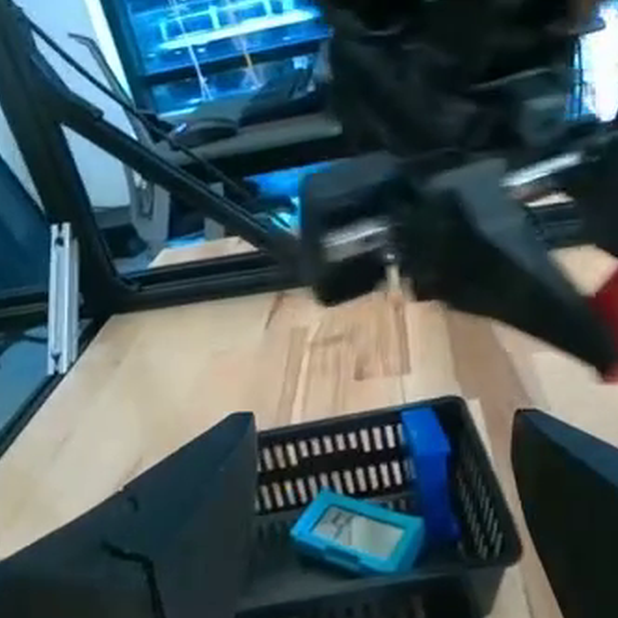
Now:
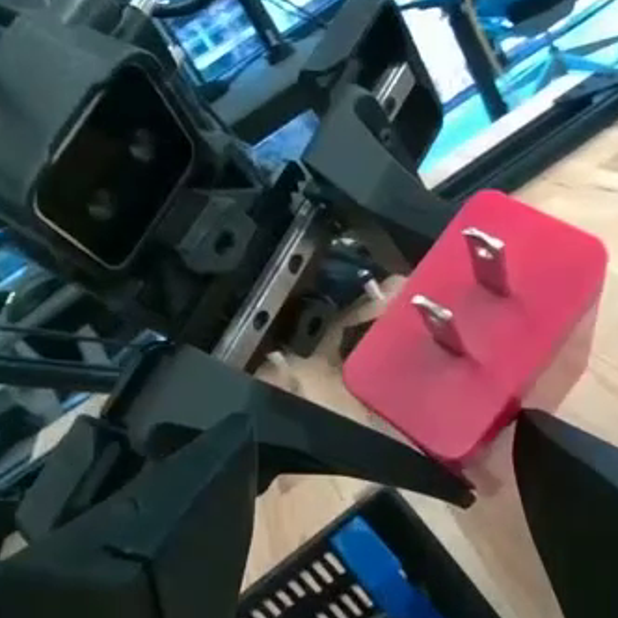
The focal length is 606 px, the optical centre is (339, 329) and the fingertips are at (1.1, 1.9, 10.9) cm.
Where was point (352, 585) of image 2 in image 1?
[404, 457]
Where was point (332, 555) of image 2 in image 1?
[399, 426]
